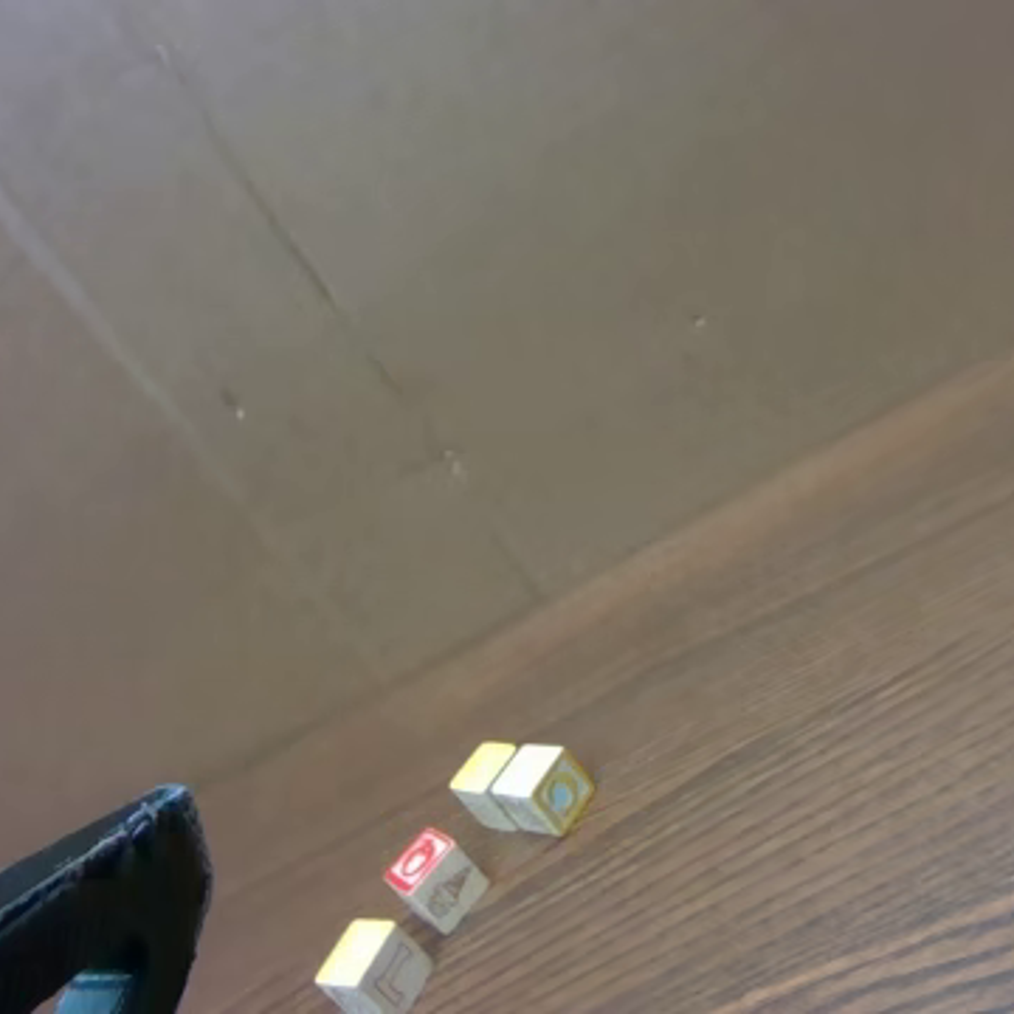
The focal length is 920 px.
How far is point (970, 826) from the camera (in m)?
0.311
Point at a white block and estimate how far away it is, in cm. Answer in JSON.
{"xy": [485, 764], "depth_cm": 45.9}
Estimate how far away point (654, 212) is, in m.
0.565
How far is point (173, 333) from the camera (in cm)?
58.9
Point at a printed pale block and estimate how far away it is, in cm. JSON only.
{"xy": [435, 877], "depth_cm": 41.2}
